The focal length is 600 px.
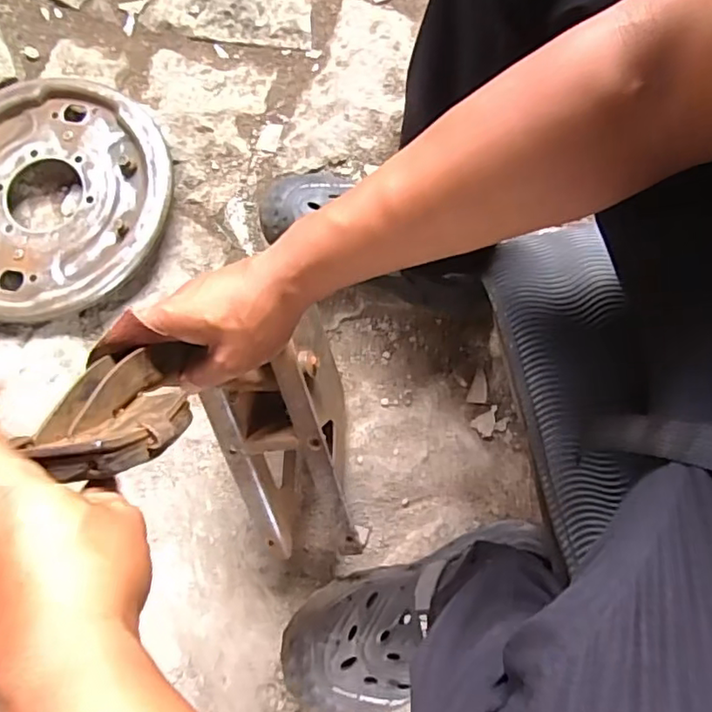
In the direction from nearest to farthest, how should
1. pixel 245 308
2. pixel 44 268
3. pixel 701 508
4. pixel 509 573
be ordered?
pixel 701 508 → pixel 245 308 → pixel 509 573 → pixel 44 268

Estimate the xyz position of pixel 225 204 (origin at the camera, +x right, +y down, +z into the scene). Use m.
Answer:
(-0.160, -0.189, 0.717)

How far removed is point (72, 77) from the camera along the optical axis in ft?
2.44

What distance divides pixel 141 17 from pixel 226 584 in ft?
2.35

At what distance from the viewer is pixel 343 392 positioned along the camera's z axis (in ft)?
2.18

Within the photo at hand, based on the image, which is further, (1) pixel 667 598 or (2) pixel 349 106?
(2) pixel 349 106

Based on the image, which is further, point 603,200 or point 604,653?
point 603,200

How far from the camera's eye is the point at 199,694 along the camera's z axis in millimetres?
635

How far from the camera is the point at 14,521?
0.813 ft

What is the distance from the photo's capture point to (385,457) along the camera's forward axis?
652 mm

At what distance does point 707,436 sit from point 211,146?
0.63m

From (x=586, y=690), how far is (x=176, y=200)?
654mm

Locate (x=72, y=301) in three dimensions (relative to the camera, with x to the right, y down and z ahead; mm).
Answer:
(-316, -64, 667)

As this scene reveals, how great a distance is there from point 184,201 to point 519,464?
0.50m

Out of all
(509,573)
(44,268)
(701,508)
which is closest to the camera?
(701,508)

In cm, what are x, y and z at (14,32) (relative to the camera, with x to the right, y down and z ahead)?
(-45.4, -43.2, 76.0)

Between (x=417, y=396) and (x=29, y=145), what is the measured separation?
1.810ft

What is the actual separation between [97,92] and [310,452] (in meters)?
0.52

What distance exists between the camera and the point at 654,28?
23.8 centimetres

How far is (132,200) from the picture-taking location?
0.69 m

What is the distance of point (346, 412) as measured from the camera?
664 mm

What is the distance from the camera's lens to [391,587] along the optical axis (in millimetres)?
568

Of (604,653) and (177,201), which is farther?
(177,201)
